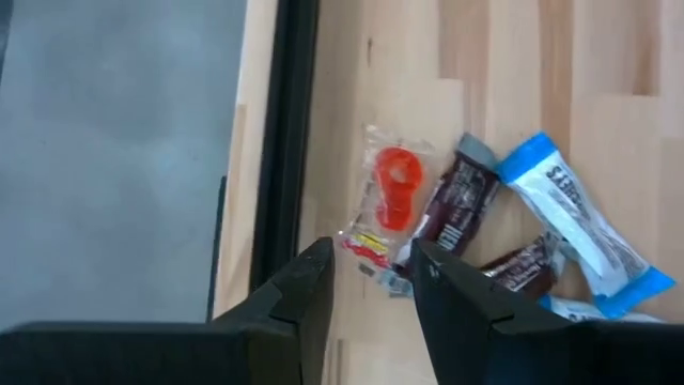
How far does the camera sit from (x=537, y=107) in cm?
18.3

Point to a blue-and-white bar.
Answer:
(578,224)

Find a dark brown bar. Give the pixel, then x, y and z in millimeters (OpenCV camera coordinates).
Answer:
(454, 209), at (55, 7, 171)

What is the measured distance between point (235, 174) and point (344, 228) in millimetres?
69

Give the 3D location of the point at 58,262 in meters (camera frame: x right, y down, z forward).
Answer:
(-0.945, 0.221, 1.130)

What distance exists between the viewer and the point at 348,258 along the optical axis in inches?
7.34

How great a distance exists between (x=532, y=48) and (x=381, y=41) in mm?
82

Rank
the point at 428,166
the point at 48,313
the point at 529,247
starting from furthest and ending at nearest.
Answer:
the point at 48,313 → the point at 428,166 → the point at 529,247

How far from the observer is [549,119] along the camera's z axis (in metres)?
0.182

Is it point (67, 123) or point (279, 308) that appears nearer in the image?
point (279, 308)

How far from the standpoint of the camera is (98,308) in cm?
109.8

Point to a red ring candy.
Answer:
[394,193]

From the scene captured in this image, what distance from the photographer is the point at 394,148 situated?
0.186m

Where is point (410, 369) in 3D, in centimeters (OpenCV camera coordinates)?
(3.4, 9.0, 17.8)

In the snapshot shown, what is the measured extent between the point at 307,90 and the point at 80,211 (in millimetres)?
1283

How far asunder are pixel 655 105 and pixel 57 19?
168.3 centimetres

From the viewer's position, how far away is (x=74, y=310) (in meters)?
1.106

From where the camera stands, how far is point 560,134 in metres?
0.180

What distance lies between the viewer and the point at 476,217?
172 millimetres

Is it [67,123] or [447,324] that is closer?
[447,324]
